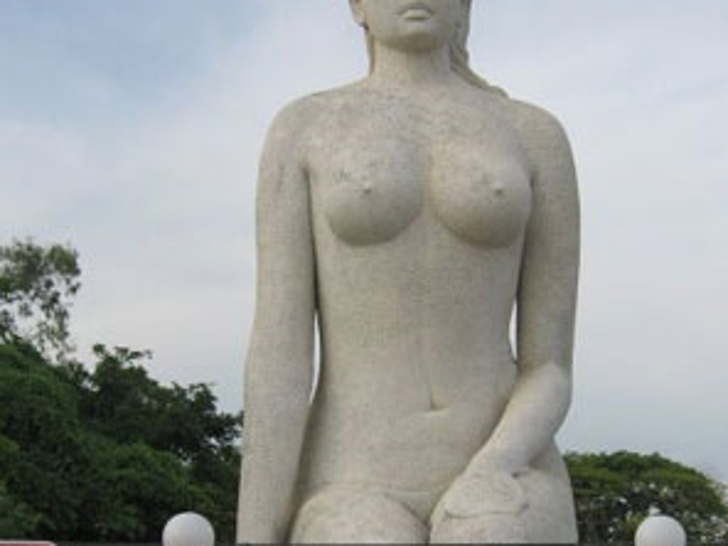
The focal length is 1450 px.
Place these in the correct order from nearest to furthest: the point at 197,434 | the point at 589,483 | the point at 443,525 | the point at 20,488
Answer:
the point at 443,525
the point at 20,488
the point at 197,434
the point at 589,483

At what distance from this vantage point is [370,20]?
1073 cm

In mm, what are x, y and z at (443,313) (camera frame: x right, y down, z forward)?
(551, 281, 10020)

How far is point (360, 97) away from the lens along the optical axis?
1046cm

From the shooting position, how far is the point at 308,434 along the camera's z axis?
10139mm

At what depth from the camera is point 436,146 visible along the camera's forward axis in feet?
33.3

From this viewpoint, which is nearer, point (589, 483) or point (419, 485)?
point (419, 485)

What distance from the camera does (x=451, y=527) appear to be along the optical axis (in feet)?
29.7

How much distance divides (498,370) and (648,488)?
43.7 m

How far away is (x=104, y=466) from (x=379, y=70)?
13.0 m

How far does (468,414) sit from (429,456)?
419mm

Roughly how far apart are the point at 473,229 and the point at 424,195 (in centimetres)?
42

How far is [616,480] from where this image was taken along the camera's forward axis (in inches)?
1997

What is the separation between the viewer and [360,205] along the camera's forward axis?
9.89 metres

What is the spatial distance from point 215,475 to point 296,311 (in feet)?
63.6

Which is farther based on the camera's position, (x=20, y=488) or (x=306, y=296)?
(x=20, y=488)

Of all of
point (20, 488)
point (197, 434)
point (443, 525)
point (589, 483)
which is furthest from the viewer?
point (589, 483)

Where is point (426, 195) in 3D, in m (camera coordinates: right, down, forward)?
(0.43, -0.53, 10.09)

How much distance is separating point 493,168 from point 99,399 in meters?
20.3

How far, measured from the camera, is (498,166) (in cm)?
1006

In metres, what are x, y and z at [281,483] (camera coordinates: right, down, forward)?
(-0.56, 1.42, 9.77)

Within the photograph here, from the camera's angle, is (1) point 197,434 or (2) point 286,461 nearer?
(2) point 286,461

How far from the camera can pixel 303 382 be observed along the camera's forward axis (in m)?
10.1
